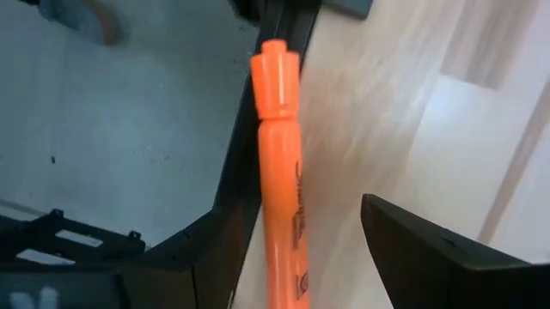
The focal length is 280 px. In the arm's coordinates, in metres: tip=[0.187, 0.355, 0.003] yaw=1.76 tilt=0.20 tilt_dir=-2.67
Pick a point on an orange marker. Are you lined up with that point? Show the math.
Orange marker: pixel (279, 154)
Going straight down, the gripper lands at: (303, 203)
Offset right in the picture ≈ -0.010 m
Offset up in the picture ≈ 0.019 m
Picture right, in the arm's axes = (cos(yaw), sin(yaw)) = (cos(1.76), sin(1.76)) = (-0.188, 0.982)
Picture up, in the arm's axes = (-sin(yaw), cos(yaw)) = (-0.982, -0.188)
Move = offset right × picture right + offset up × picture up = -0.010 × (-0.188, 0.982) + 0.019 × (-0.982, -0.188) = (-0.017, -0.013) m
Target = tip + move = (0.187, 0.355) + (-0.017, -0.013) = (0.170, 0.342) m
Distance to move = √((-0.017)² + (-0.013)²) = 0.021 m
Lined up (within 0.02 m)? 0.021 ≥ 0.02, so no
